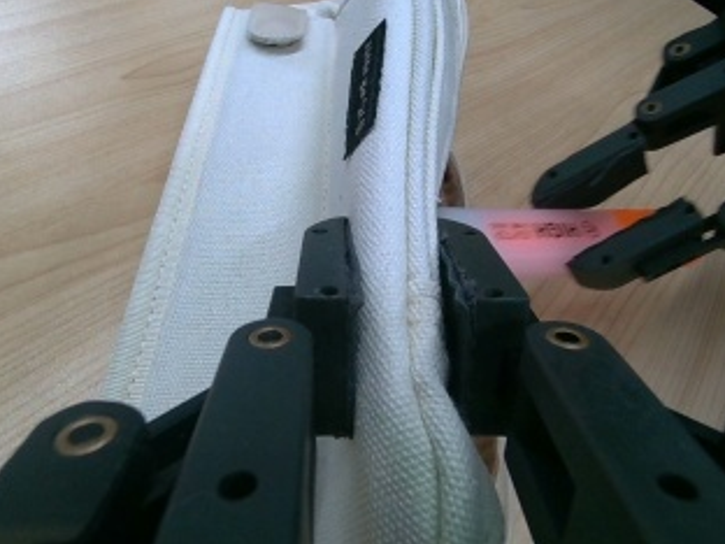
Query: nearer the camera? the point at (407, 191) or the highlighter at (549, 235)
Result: The point at (407, 191)
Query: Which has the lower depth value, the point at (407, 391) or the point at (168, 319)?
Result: The point at (407, 391)
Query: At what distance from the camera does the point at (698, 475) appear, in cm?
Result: 5.1 cm
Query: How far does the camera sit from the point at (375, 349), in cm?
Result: 9.0 cm
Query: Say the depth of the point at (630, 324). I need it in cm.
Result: 21.7 cm
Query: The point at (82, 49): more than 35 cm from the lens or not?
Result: No
